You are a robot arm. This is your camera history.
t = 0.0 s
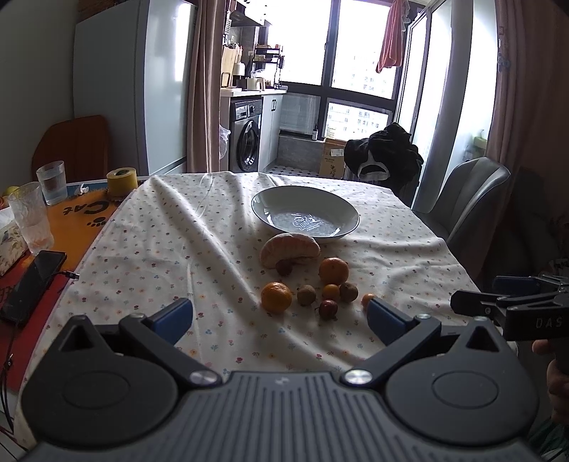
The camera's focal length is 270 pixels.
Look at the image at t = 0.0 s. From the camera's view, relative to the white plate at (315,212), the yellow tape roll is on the left.
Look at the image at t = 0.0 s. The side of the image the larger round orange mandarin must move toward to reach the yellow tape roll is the left.
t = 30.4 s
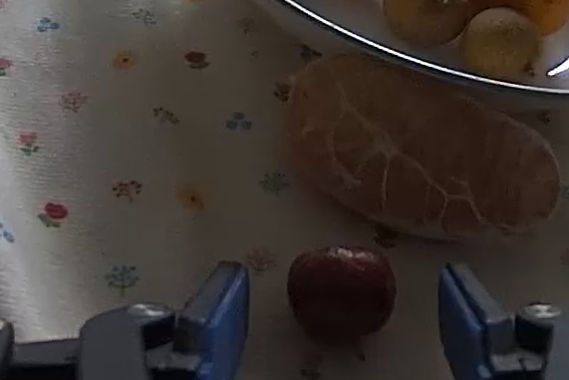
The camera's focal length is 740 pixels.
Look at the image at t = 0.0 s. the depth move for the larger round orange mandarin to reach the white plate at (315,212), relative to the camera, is farther
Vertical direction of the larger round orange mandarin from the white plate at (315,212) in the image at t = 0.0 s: down
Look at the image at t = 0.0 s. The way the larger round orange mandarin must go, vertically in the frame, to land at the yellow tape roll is up.
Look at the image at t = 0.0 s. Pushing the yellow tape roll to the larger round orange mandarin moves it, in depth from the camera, closer
